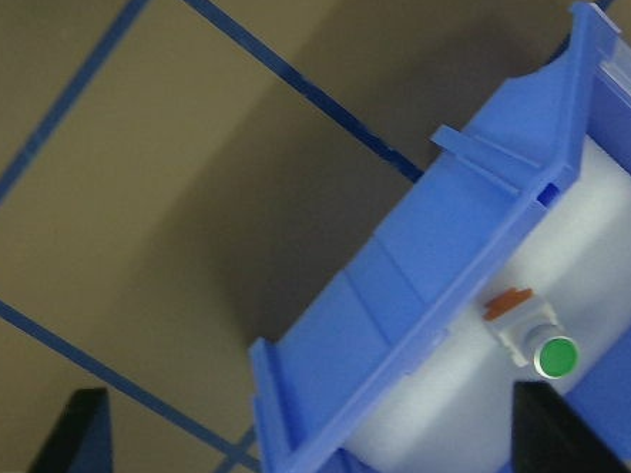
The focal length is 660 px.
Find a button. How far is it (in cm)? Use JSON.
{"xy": [543, 351], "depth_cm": 41.8}
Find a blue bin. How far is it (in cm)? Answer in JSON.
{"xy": [423, 305], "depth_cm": 32.3}
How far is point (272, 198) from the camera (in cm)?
44.4
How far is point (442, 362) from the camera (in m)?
0.467
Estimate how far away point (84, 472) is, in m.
0.124
